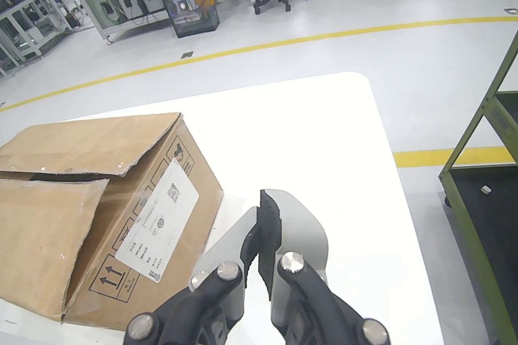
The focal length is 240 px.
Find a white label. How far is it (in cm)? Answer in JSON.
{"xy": [147, 247], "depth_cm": 26.4}
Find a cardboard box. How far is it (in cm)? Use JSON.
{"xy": [88, 221], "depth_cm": 20.8}
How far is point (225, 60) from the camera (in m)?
2.07
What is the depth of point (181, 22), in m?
2.51
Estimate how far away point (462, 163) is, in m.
1.02
